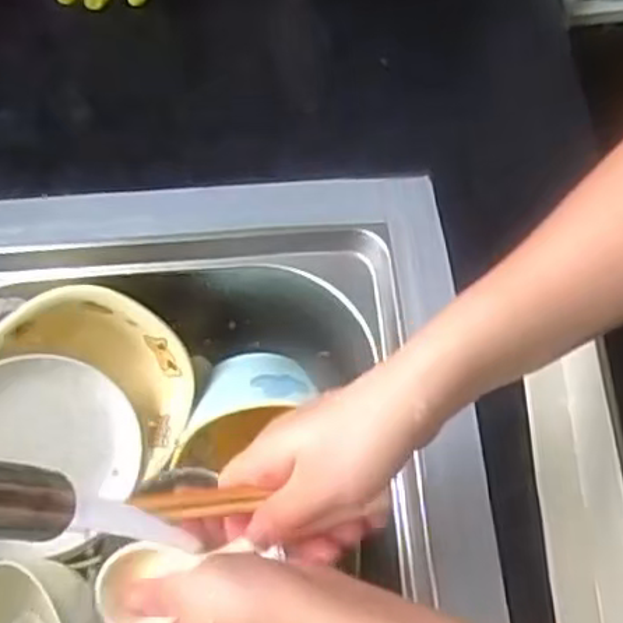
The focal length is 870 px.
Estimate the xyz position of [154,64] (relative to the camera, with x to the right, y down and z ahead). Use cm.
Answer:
(-12.2, -19.1, 65.6)

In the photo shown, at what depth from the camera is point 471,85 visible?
0.668m

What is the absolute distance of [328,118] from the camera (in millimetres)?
644

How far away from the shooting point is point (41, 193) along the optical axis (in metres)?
0.613

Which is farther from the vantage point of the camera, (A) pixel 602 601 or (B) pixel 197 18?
(B) pixel 197 18

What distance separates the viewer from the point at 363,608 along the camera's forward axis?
0.383 m

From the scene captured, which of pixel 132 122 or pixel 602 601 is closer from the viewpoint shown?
pixel 602 601

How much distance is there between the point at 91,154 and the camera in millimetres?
636

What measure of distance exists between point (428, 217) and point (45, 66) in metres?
0.314

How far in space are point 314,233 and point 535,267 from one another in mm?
234

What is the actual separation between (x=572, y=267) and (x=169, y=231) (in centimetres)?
30.2

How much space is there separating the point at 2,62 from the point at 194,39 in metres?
0.148

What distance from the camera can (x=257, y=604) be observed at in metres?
0.397

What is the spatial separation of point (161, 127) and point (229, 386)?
0.661 feet

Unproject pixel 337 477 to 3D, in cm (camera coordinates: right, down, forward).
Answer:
(1.1, 7.3, 39.4)

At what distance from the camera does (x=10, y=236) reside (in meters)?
0.589

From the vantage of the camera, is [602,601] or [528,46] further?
[528,46]

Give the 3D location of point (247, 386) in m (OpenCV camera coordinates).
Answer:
(-0.046, 0.052, 0.625)

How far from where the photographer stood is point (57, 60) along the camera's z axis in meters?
0.651

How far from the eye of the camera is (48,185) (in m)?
0.616

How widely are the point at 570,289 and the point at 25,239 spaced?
14.66 inches

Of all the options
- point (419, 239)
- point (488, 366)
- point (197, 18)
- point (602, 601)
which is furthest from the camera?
point (197, 18)

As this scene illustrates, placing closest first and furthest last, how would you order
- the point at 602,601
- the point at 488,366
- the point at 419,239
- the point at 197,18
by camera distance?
the point at 488,366
the point at 602,601
the point at 419,239
the point at 197,18
